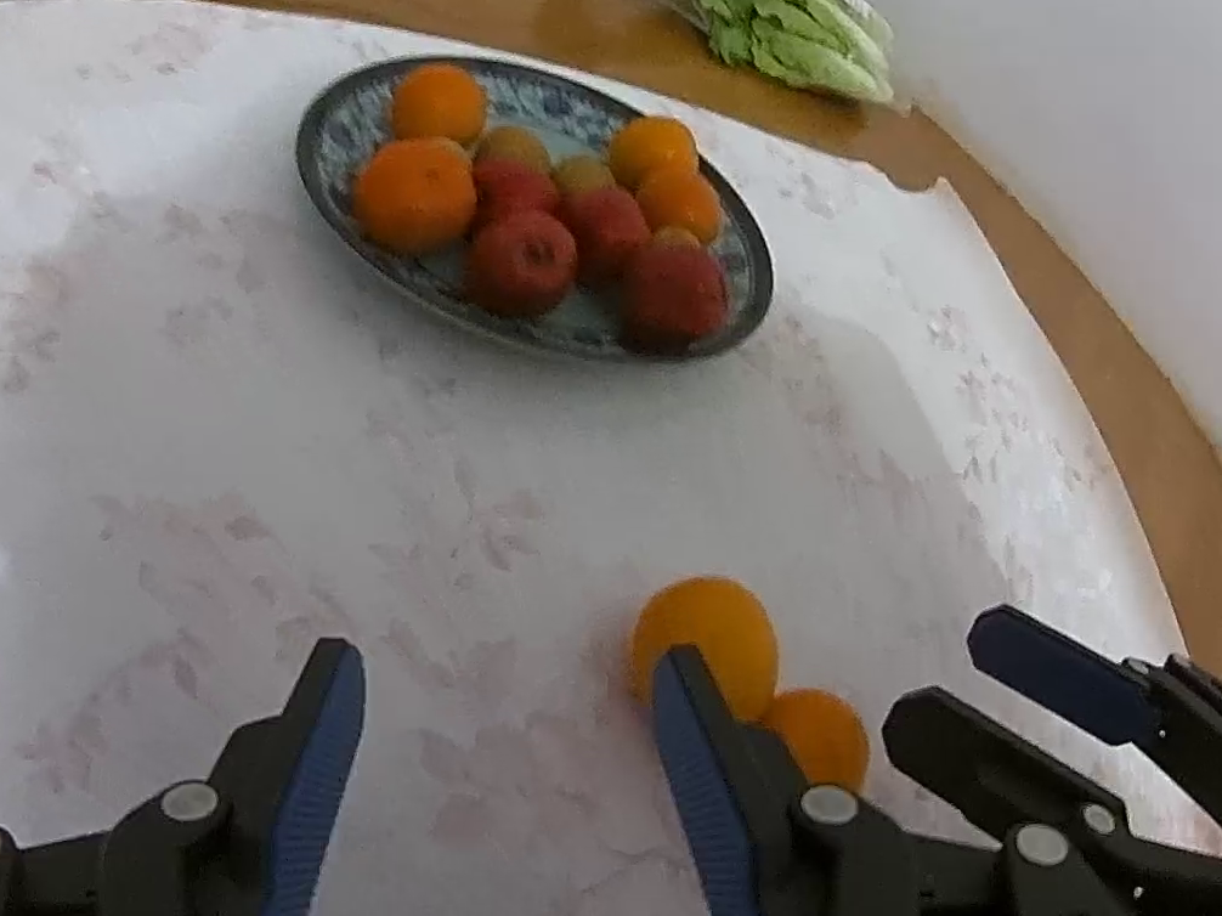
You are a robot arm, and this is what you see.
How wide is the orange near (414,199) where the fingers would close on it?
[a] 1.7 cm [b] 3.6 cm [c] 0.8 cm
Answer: b
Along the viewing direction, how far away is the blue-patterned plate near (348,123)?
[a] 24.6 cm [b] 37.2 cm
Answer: a
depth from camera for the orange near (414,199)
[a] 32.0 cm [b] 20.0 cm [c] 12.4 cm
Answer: b
